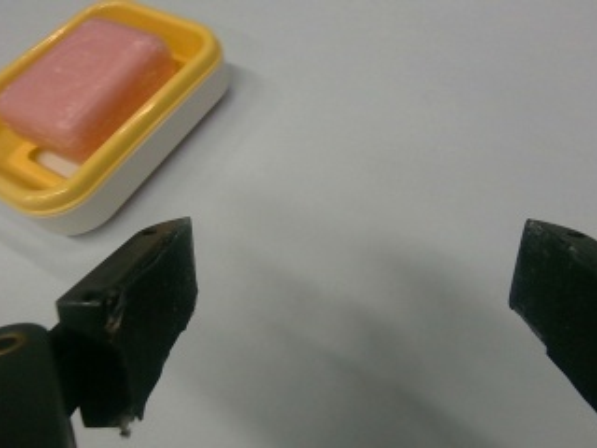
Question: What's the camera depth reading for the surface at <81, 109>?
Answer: 19.0 cm

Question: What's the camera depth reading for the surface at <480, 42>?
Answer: 25.7 cm

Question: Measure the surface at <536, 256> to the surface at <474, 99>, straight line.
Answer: 17.6 cm

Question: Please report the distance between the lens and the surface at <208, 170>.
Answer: 21.8 cm

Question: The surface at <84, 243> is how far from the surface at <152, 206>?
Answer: 3.6 cm

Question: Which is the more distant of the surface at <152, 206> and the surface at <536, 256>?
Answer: The surface at <152, 206>

